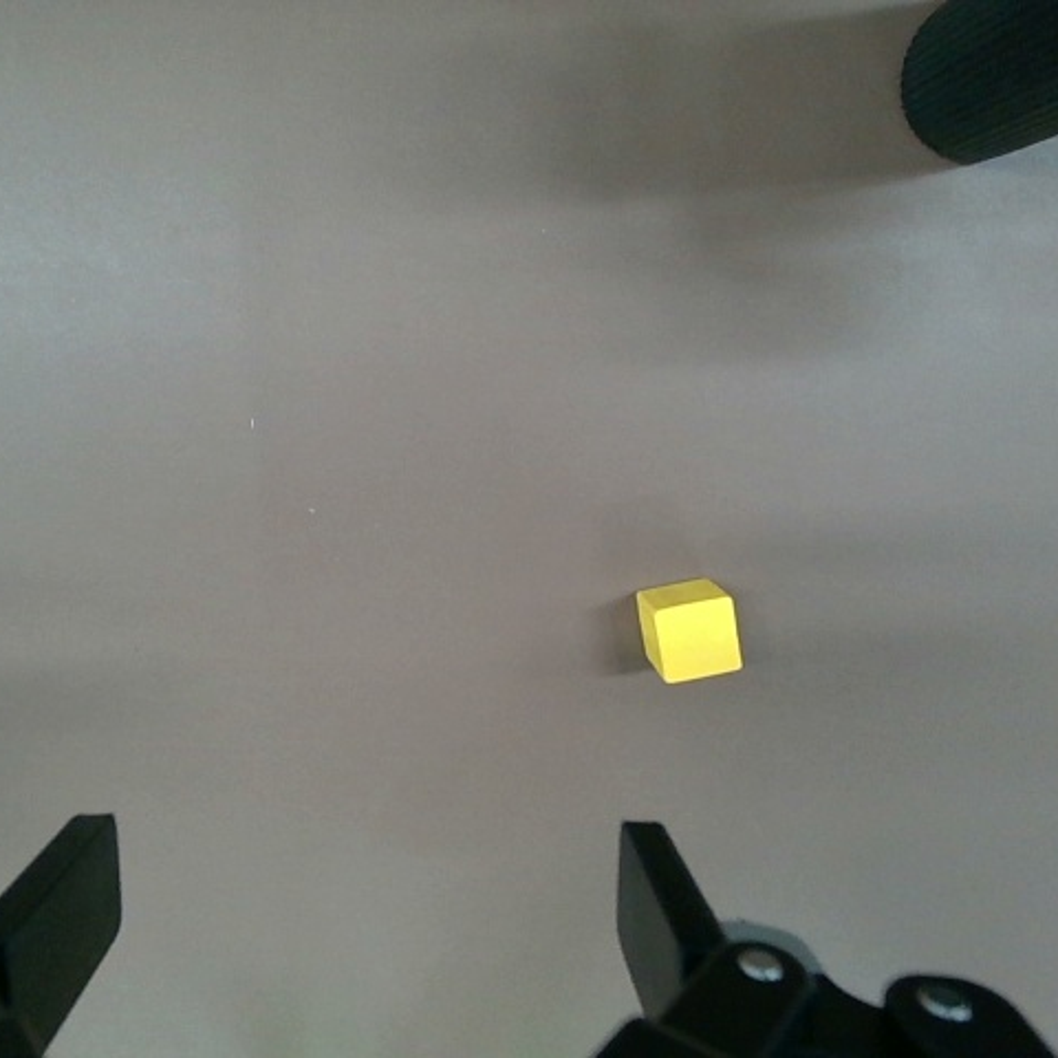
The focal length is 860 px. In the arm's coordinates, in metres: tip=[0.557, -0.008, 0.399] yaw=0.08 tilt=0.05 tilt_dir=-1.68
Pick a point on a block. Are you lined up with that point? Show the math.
Block: at (688, 618)
Spot straight below the gripper: (416, 521)
Offset right in the picture ~ 0.168 m
Offset up in the picture ~ -0.056 m
Picture right, in the arm's axes = (cos(yaw), sin(yaw)) = (cos(0.08), sin(0.08)) = (0.997, 0.080)
Picture up, in the arm's axes = (-sin(yaw), cos(yaw)) = (-0.080, 0.997)
Move = offset right * picture right + offset up * picture up = 0.168 * (0.997, 0.080) + (-0.056) * (-0.080, 0.997) = (0.172, -0.042) m
Target = tip + move = (0.557, -0.008) + (0.172, -0.042) = (0.729, -0.050) m
Distance to move = sqrt(0.172**2 + (-0.042)**2) = 0.177 m
Lined up (within 0.02 m)? 0.177 >= 0.02, so no
